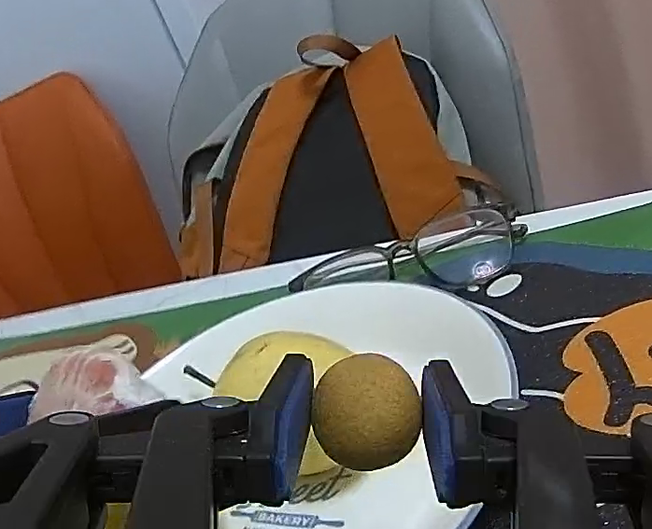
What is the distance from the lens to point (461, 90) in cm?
67.7

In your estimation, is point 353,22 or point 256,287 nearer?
point 256,287

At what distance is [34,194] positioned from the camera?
44.15 inches

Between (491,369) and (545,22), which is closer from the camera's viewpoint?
(491,369)

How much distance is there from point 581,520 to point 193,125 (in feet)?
2.800

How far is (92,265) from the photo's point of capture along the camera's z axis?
1.142m

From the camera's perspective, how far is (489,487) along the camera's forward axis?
0.095m

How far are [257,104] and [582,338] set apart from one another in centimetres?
57.7

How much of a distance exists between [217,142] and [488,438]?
768 millimetres

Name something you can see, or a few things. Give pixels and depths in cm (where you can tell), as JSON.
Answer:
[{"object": "white plate", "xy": [440, 327], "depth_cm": 29.7}, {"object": "pear", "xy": [266, 358]}, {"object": "small brown fruit", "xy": [369, 411], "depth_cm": 12.8}]

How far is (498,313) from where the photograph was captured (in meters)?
0.346

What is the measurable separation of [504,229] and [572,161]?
1.170 metres

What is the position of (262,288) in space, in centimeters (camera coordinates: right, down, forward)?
(-4.3, 1.7, 47.3)

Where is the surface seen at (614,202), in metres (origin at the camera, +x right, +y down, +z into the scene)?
(0.170, -0.035, 0.386)

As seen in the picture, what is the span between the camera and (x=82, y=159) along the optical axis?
1074 mm

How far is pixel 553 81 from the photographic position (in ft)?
4.518

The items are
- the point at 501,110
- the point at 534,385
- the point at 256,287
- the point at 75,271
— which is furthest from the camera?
the point at 75,271

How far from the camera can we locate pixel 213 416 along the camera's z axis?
0.339 feet
